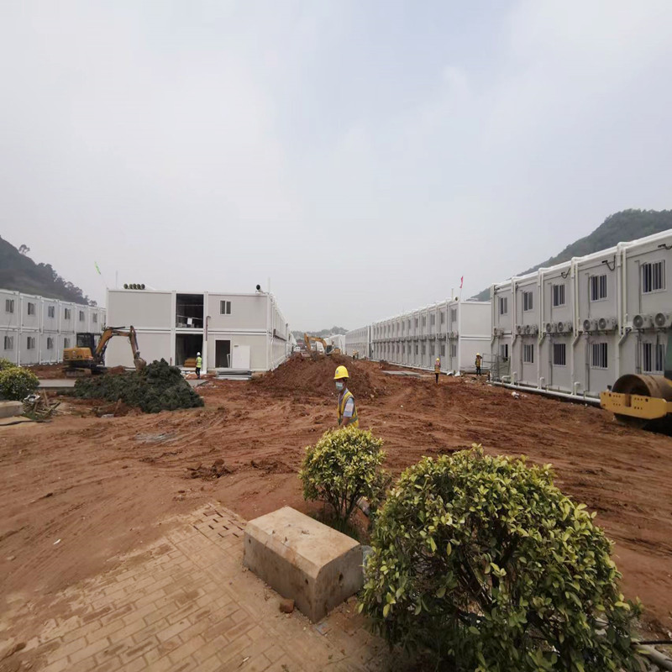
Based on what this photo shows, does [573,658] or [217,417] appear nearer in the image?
[573,658]

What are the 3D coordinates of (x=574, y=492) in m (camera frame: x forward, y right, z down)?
(6.07, 4.10, 2.69)

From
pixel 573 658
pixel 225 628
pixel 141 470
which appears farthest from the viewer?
pixel 141 470

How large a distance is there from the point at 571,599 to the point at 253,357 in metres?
27.1

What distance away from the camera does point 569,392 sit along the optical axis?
17375 mm

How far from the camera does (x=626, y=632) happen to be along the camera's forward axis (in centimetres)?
190

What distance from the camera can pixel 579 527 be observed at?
2078mm

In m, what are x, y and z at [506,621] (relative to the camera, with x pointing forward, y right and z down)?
(1.88, 0.90, 1.52)

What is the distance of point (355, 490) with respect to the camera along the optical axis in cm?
410

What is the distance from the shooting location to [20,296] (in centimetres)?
3256

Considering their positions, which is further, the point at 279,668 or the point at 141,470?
the point at 141,470

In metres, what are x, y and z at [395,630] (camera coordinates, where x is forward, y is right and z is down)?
(2.31, 0.39, 1.92)

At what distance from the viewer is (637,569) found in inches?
154

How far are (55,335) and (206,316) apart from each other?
2298 centimetres

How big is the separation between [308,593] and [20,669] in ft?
6.73

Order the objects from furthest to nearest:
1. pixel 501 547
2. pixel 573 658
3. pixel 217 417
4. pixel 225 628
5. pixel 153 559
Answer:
pixel 217 417, pixel 153 559, pixel 225 628, pixel 501 547, pixel 573 658

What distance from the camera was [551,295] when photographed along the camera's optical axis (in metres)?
18.8

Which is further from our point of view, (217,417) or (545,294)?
(545,294)

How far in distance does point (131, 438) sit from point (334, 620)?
8277mm

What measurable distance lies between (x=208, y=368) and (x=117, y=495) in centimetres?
2254

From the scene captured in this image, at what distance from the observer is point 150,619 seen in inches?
115

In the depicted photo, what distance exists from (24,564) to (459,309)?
31814 millimetres

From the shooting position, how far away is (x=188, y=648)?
2.64 meters
